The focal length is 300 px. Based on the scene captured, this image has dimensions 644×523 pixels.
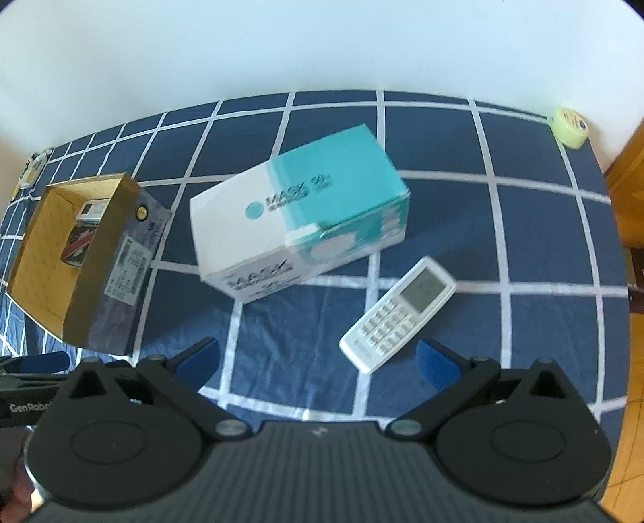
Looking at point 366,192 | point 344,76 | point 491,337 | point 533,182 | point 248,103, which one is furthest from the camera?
point 248,103

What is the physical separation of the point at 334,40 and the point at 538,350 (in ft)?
1.695

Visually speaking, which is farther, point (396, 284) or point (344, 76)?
point (344, 76)

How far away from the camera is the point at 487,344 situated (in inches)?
11.17

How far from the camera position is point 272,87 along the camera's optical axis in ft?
1.573

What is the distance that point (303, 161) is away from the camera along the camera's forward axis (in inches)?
11.24

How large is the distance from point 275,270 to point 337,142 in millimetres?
144

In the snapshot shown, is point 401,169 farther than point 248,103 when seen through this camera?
No

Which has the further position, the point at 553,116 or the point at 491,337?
the point at 553,116

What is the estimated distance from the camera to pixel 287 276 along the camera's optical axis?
320 millimetres

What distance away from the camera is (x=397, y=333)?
0.948 ft

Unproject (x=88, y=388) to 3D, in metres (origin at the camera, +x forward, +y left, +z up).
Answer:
(0.066, 0.070, -0.036)

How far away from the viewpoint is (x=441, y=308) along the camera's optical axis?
0.309m

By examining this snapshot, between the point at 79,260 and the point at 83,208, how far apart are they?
0.127 m

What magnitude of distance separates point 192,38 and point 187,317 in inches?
18.70

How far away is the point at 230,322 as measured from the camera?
35.3cm

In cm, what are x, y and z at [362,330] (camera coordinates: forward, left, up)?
(29.7, -4.4, -6.2)

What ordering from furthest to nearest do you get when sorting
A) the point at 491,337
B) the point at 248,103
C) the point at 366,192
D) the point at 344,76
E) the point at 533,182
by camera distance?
the point at 248,103
the point at 344,76
the point at 533,182
the point at 491,337
the point at 366,192

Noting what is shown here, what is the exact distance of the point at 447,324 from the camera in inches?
11.87

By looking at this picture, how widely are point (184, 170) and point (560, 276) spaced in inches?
23.64

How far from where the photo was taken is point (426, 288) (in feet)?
0.982

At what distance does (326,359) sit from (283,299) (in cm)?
8.6

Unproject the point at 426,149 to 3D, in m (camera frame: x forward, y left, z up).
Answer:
(0.384, -0.154, 0.173)
